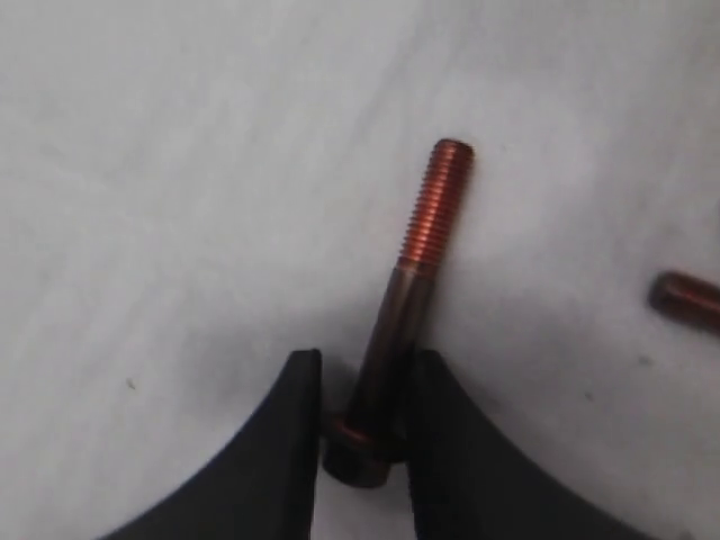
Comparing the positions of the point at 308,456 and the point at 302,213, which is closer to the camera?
the point at 308,456

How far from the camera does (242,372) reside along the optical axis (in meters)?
0.123

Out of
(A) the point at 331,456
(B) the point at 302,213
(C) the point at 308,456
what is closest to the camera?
(C) the point at 308,456

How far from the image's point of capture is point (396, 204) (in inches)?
4.65

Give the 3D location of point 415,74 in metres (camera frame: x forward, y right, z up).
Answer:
(0.116, 0.011, 0.036)

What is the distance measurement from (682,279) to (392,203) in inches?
2.38

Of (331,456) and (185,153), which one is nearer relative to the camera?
(331,456)

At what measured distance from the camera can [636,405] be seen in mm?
116

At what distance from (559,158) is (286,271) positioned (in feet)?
0.206

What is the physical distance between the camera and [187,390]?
0.124m

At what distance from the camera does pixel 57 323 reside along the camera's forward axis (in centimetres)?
12.6

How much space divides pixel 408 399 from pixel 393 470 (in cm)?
2.7

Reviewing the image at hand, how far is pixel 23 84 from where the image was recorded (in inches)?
4.93

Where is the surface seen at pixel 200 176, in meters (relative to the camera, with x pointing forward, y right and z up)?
(0.122, -0.036, 0.016)

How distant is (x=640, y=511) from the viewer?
0.118 m

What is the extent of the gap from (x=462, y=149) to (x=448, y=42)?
0.077ft

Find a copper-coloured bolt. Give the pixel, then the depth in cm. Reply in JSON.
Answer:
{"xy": [419, 253], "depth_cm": 11.1}

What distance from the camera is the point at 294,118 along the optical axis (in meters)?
0.120
